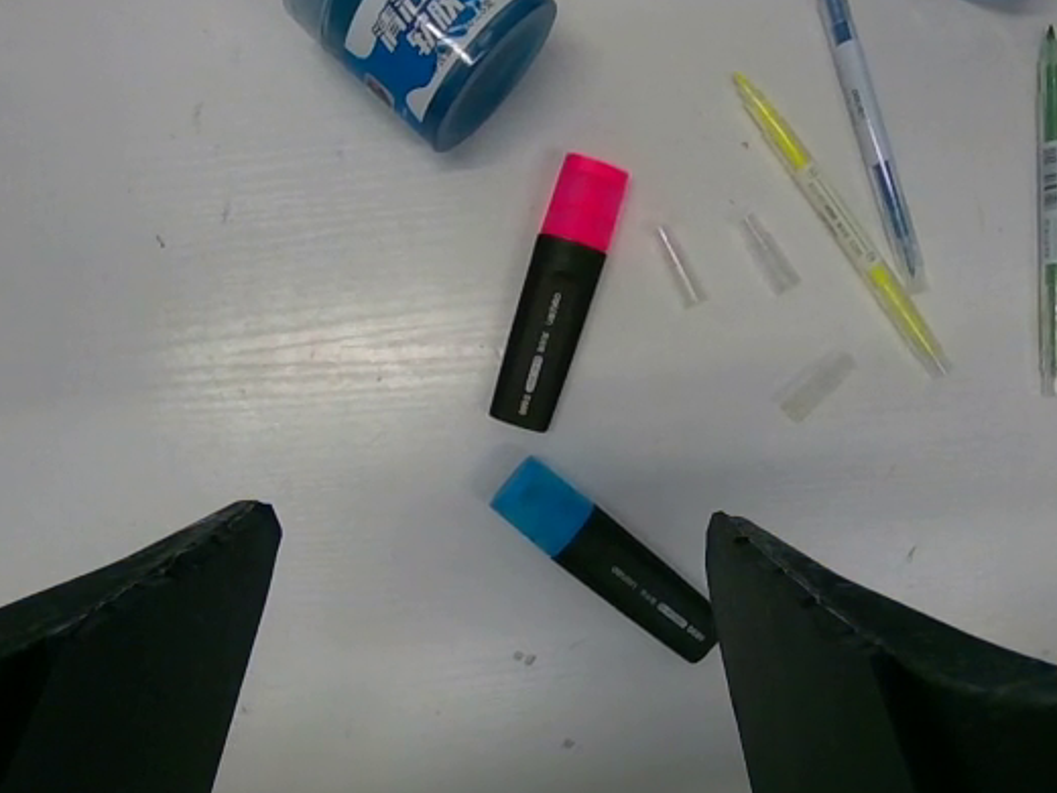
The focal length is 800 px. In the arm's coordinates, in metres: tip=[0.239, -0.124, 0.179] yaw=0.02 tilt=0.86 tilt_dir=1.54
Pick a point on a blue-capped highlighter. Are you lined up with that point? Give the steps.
Blue-capped highlighter: at (539, 501)
Going straight down, the gripper lands at: (479, 469)
Error right in the picture ≈ 0.024 m
Error up in the picture ≈ -0.010 m
Picture right, in the arm's axes = (cos(yaw), sin(yaw)) = (cos(0.02), sin(0.02)) = (1.000, 0.020)
Picture up, in the arm's axes = (-sin(yaw), cos(yaw)) = (-0.020, 1.000)
Move = error right × picture right + error up × picture up = 0.024 × (1.000, 0.020) + (-0.010) × (-0.020, 1.000) = (0.024, -0.010) m
Goal = tip + move = (0.239, -0.124) + (0.024, -0.010) = (0.263, -0.134) m
Length of the move = √(0.024² + (-0.010)²) = 0.026 m
Lined up (within 0.02 m)? 0.026 ≥ 0.02, so no
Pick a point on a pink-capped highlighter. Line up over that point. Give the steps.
Pink-capped highlighter: at (574, 240)
Going straight down, the gripper lands at: (479, 469)
Error right in the picture ≈ 0.035 m
Error up in the picture ≈ 0.086 m
Picture right, in the arm's axes = (cos(yaw), sin(yaw)) = (cos(0.02), sin(0.02)) = (1.000, 0.020)
Picture up, in the arm's axes = (-sin(yaw), cos(yaw)) = (-0.020, 1.000)
Move = error right × picture right + error up × picture up = 0.035 × (1.000, 0.020) + 0.086 × (-0.020, 1.000) = (0.033, 0.087) m
Goal = tip + move = (0.239, -0.124) + (0.033, 0.087) = (0.272, -0.037) m
Length of the move = √(0.033² + 0.087²) = 0.093 m
Lined up already (within 0.02 m)? 0.093 ≥ 0.02, so no
